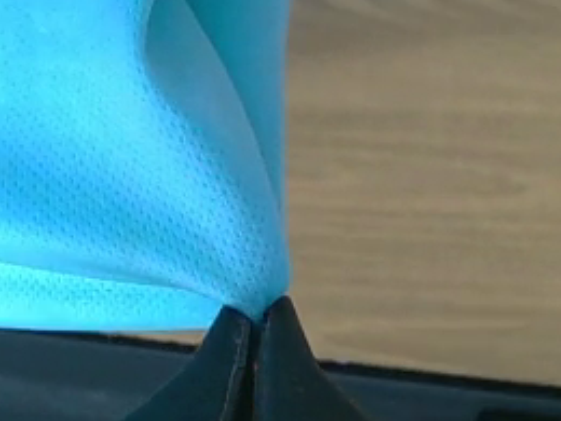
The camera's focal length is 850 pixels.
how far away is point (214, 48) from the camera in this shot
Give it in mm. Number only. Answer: 164
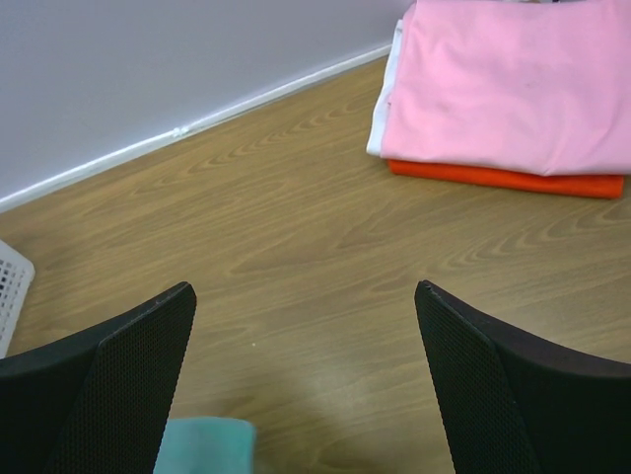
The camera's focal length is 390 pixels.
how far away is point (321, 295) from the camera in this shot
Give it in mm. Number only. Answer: 414
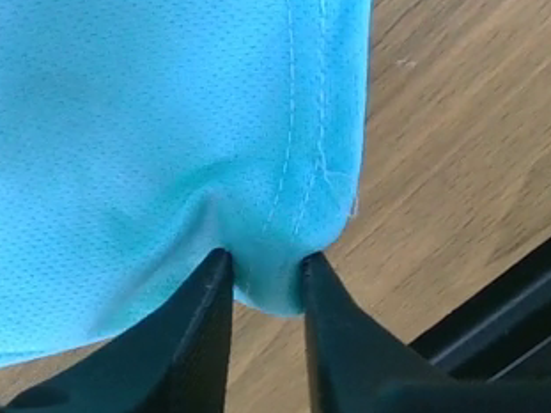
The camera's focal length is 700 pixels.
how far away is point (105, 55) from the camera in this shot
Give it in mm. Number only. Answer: 122
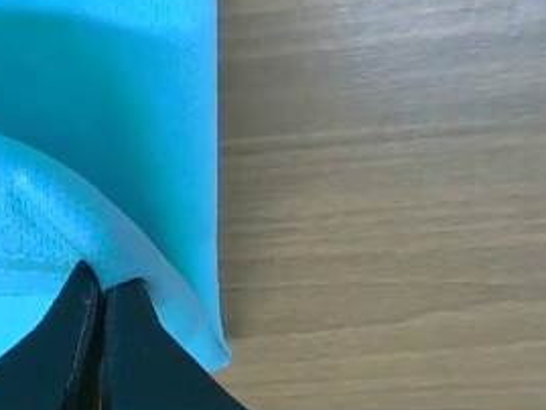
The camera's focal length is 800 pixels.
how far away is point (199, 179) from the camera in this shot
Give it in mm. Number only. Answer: 204
